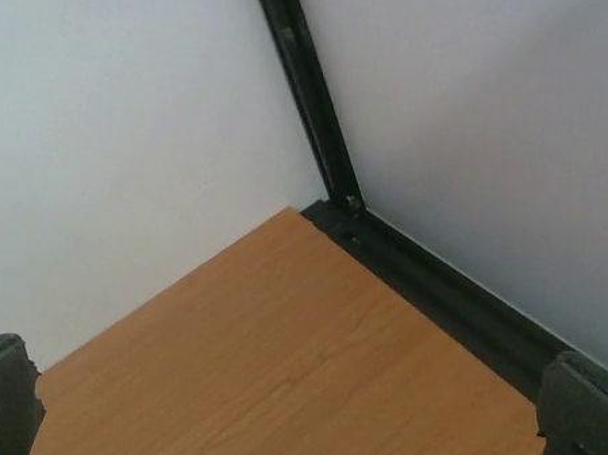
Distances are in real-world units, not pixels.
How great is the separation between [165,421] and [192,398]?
2.8 centimetres

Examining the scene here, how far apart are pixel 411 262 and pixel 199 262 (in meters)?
0.230

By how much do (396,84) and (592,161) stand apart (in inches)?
6.79

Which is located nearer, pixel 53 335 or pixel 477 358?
pixel 477 358

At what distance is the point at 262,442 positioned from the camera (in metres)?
0.409

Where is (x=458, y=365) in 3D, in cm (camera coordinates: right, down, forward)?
(11.5, 10.3, 40.7)

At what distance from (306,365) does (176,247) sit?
0.204 metres

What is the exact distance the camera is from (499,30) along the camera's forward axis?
306 millimetres

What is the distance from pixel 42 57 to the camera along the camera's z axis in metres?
0.413

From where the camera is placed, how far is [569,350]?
1.408 ft

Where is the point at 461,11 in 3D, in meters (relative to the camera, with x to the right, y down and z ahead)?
(0.098, -0.134, 0.322)

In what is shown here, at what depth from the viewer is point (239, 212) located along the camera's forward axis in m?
0.591

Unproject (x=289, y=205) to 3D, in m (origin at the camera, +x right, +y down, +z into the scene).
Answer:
(-0.017, -0.026, 0.625)

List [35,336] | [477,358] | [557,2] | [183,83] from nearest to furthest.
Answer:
[557,2] → [477,358] → [183,83] → [35,336]

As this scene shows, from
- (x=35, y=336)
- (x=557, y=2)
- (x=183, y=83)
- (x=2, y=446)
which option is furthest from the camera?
(x=35, y=336)

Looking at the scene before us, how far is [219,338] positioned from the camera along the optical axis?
1.634 feet

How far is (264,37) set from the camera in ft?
1.681

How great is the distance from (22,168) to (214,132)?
180 millimetres

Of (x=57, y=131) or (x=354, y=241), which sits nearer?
(x=57, y=131)

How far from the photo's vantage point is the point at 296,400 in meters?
0.427

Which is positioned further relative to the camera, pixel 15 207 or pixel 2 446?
pixel 15 207

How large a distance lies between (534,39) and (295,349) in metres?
0.303

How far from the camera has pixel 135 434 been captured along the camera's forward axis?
1.471 feet
